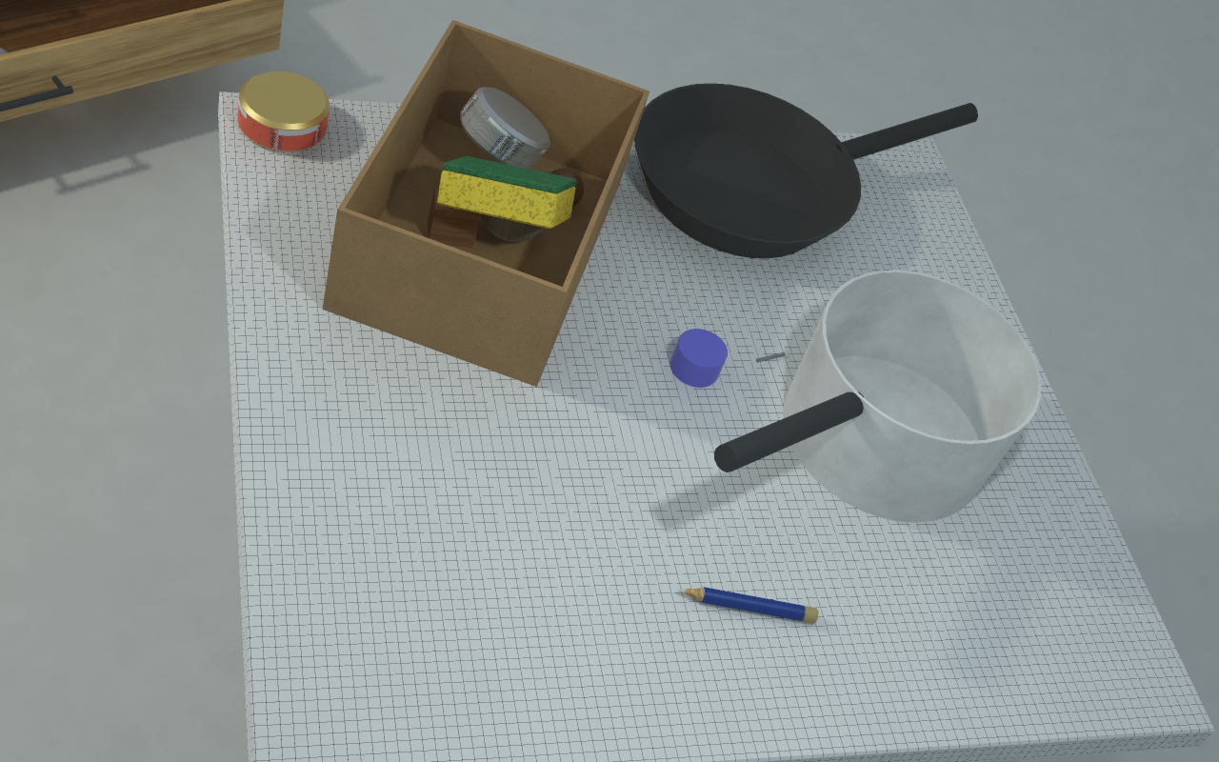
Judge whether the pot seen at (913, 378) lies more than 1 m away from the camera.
Yes
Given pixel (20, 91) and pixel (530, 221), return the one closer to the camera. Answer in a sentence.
Pixel (530, 221) is in front.
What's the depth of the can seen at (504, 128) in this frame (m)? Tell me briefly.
Estimated at 1.42 m.
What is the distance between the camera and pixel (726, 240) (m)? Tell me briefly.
1.51 m, roughly.
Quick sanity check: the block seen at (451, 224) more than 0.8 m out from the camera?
Yes
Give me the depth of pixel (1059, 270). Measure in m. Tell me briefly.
2.72 m from the camera.
